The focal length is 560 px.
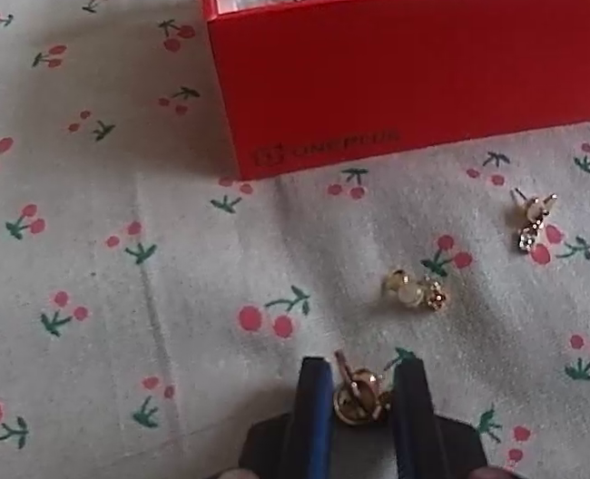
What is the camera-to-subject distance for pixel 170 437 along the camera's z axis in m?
0.118

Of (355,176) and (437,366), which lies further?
(355,176)

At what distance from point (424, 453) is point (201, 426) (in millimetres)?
55

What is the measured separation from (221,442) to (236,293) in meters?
0.037

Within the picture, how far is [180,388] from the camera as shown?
0.124 metres

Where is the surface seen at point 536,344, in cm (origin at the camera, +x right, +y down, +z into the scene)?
(5.9, 2.6, 12.7)

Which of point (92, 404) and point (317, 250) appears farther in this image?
point (317, 250)

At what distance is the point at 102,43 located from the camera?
0.586 ft

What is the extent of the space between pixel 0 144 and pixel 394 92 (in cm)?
11.9

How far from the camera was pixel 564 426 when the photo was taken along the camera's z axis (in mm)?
116

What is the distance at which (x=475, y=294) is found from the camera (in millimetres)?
135

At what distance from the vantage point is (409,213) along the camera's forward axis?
146mm

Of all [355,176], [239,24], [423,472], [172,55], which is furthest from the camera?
[172,55]

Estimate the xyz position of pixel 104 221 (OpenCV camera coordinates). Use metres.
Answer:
(-0.051, -0.005, 0.143)

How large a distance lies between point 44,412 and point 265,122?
0.090 meters

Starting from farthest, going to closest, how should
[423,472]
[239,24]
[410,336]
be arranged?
[410,336] > [239,24] > [423,472]

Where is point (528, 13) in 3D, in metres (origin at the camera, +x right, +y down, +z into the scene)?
(0.055, -0.055, 0.118)

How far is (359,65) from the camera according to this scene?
12.6 cm

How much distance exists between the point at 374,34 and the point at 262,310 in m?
0.070

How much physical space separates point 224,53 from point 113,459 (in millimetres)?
93

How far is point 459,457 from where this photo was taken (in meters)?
0.086

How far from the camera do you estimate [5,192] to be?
0.481 feet

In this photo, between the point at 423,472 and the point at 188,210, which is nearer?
the point at 423,472
